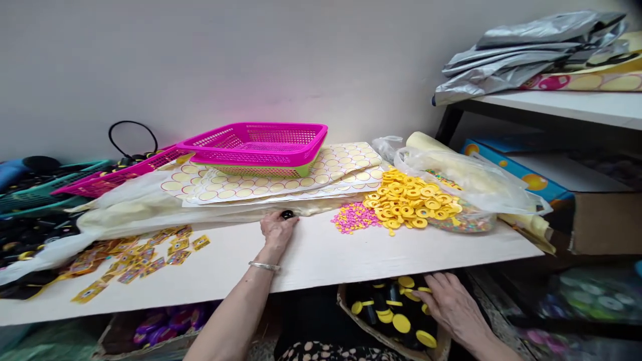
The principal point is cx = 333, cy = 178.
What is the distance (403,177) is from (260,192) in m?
0.397

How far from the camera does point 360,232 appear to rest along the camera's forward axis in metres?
0.396

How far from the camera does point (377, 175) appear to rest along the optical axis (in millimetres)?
469

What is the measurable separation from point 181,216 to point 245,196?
8.46 inches

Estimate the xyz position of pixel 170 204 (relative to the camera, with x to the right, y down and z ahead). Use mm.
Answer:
(-453, 95, 445)

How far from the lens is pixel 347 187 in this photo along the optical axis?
45.0cm

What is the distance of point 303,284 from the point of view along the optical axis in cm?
31.2

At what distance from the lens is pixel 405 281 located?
0.343 m

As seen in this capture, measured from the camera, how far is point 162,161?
520 millimetres

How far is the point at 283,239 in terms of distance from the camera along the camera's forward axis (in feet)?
1.177

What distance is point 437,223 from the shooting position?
1.214 feet

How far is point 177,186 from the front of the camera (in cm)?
43.0

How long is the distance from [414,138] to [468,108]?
0.598 ft

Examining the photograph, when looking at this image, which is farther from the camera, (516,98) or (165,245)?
(165,245)

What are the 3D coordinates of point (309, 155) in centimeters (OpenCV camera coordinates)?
(-5.8, -7.6, 39.4)

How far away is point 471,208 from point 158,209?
81.8 cm

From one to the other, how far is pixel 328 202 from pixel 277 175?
181mm

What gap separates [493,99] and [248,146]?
72.1 centimetres

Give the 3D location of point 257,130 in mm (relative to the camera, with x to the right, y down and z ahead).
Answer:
(-269, -230, 571)

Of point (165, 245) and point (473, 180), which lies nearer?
point (473, 180)
